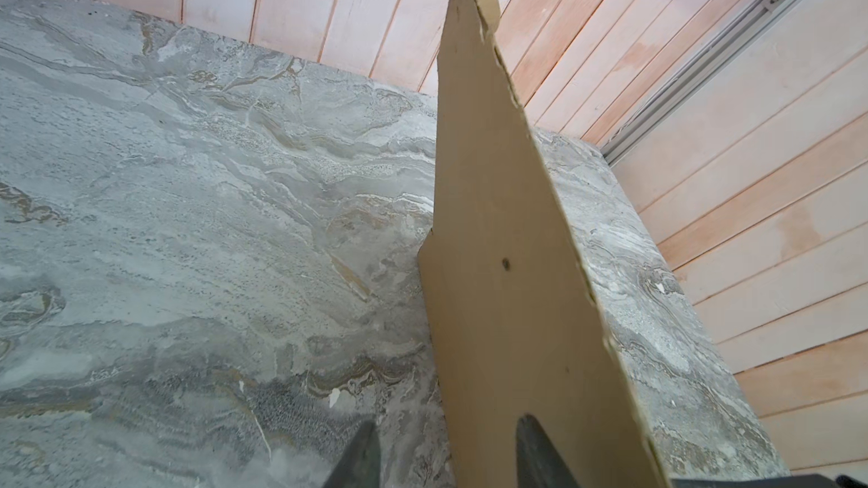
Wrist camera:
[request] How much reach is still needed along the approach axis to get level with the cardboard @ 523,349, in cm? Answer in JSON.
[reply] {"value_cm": 3.6}
